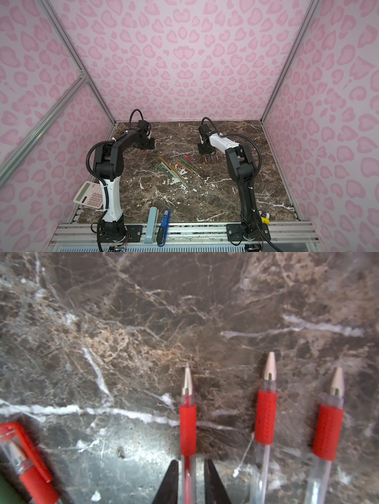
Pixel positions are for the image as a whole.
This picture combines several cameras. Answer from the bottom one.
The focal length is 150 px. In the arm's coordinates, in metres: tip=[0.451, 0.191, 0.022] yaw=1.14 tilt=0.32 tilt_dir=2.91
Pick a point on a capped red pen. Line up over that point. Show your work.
Capped red pen: pixel (21, 451)
Going straight down, the gripper lands at: (190, 454)
Error right in the image ≈ -0.120 m
Error up in the image ≈ -0.007 m
Image right, in the arm's axes = (cos(yaw), sin(yaw)) = (cos(1.14), sin(1.14)) = (0.418, 0.909)
Image up, in the arm's axes = (-sin(yaw), cos(yaw)) = (-0.909, 0.418)
Move = error right × image right + error up × image up = -0.120 × (0.418, 0.909) + (-0.007) × (-0.909, 0.418) = (-0.044, -0.112) m
Target = tip + move = (0.451, 0.191) + (-0.044, -0.112) = (0.407, 0.079) m
Length of the move = √((-0.044)² + (-0.112)²) = 0.120 m
Lined up already (within 0.02 m)? 0.120 ≥ 0.02, so no
